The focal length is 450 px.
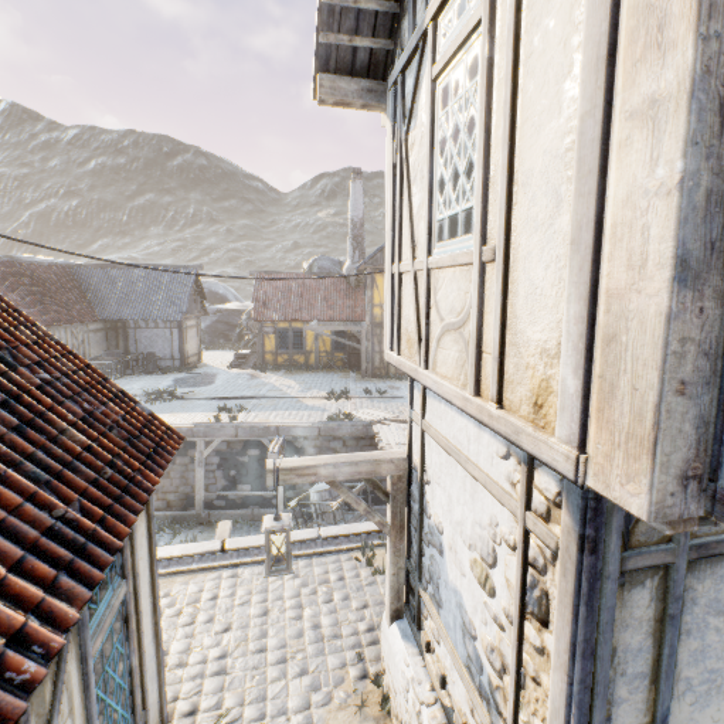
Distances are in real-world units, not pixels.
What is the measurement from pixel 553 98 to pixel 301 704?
6.43 metres

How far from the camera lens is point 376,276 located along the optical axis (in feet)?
78.6

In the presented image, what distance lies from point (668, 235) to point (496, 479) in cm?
208

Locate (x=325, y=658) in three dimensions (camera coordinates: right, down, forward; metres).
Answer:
(-0.46, 3.90, 6.09)

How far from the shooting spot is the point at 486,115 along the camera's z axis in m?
2.61

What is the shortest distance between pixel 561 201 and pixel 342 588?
23.4ft

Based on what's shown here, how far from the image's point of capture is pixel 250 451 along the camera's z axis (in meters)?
16.4

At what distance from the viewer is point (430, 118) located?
3.53m

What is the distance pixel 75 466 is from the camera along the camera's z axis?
3734mm

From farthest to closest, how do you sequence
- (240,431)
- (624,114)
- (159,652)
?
1. (240,431)
2. (159,652)
3. (624,114)

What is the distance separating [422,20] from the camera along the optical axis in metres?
3.60

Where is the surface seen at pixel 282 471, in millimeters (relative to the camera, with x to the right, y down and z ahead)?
(-791, 1110, 4728)

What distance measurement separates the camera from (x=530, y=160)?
2.21 m

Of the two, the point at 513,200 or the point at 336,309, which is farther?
the point at 336,309

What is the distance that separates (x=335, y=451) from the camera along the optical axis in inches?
648

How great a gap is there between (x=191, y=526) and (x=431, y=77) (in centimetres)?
1579

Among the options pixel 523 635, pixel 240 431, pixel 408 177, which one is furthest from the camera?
pixel 240 431

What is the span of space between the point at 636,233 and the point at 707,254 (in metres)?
0.24

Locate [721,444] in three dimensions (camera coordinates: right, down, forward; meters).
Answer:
(1.28, 0.29, 1.51)

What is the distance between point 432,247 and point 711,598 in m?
2.93

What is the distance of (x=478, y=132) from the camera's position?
270 cm

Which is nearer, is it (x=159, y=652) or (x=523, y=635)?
(x=523, y=635)
